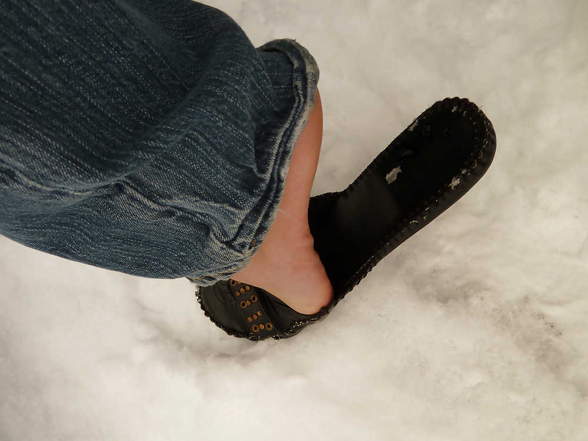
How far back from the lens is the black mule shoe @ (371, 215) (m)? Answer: 0.362
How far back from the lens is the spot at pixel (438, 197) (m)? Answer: 0.315
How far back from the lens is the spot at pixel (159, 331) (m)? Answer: 0.459
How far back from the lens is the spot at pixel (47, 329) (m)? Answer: 0.482
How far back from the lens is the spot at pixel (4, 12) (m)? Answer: 0.173
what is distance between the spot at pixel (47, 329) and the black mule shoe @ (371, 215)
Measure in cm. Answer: 35.1
